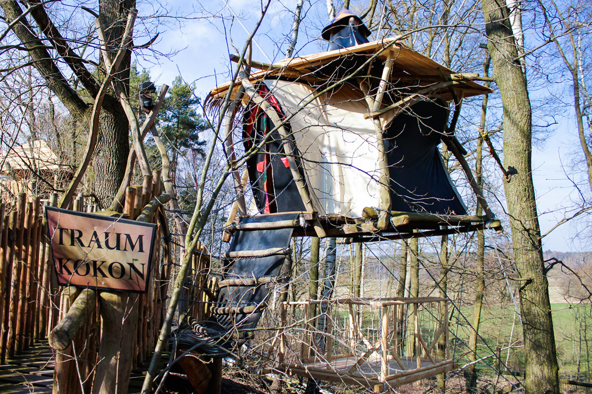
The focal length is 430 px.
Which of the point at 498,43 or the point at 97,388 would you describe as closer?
the point at 97,388

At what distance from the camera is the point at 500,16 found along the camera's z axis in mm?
7066

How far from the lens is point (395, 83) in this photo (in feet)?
18.8

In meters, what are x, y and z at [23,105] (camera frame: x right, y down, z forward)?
(-3.75, -1.25, 5.87)

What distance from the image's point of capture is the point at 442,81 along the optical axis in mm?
6148

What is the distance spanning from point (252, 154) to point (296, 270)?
387 centimetres

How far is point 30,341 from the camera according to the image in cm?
441

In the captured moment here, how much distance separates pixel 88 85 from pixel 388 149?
14.7ft

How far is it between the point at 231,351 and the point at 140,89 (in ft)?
12.1

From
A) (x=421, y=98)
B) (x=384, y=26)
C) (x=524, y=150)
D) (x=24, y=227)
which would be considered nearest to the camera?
(x=24, y=227)

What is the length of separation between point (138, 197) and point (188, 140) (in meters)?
0.80

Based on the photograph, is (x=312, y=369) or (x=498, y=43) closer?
(x=312, y=369)

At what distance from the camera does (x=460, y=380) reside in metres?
14.6

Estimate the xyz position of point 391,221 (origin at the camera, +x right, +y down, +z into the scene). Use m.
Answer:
(1.19, 0.30, 5.26)

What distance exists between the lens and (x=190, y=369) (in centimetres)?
474

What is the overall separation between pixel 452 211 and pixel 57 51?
5.68 metres

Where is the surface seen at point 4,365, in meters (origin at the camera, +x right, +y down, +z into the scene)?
(-2.52, 1.46, 3.68)

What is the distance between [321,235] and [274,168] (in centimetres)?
136

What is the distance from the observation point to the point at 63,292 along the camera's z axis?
2498 millimetres

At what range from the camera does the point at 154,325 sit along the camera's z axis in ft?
14.3

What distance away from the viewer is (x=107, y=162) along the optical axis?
260 inches

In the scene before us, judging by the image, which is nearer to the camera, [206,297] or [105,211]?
[105,211]

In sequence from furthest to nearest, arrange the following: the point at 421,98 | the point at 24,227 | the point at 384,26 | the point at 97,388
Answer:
the point at 384,26 > the point at 421,98 > the point at 24,227 > the point at 97,388
